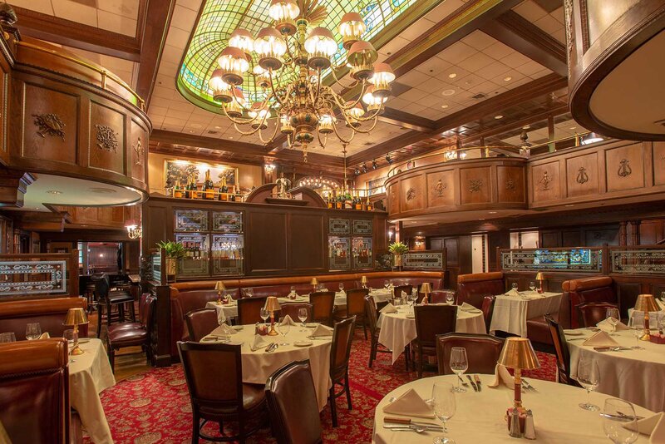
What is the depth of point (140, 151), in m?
4.680
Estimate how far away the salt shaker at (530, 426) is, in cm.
155.7
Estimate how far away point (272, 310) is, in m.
3.615
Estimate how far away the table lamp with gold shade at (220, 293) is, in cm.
613.3
